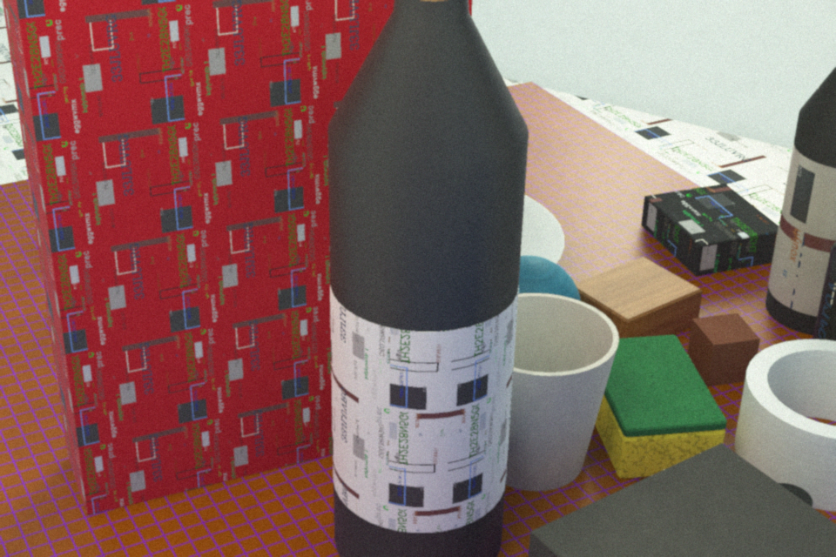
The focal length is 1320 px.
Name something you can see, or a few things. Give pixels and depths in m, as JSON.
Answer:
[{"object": "block", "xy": [643, 298], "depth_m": 0.854}, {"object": "cube", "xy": [722, 348], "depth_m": 0.807}]

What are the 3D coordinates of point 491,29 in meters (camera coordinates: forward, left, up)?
(3.757, -0.209, 0.709)

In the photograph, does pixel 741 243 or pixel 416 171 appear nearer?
pixel 416 171

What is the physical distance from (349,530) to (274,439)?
9.2 centimetres

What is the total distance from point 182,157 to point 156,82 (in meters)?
0.04

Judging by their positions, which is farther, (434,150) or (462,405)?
(462,405)

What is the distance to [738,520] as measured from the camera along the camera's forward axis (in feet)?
2.11

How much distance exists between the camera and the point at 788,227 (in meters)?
0.86

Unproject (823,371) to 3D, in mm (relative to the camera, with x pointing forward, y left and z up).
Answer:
(777, -238, -55)

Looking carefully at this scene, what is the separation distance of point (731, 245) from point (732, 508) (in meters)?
0.32

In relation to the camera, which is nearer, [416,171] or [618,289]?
[416,171]

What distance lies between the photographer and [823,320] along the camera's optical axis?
2.595 feet

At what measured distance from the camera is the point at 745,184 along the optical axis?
3.22 m

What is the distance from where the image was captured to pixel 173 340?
67.3cm

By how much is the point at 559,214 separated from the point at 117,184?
0.47 meters

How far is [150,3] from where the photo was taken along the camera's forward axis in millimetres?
585

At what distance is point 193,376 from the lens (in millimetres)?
688

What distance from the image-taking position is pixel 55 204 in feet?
2.01
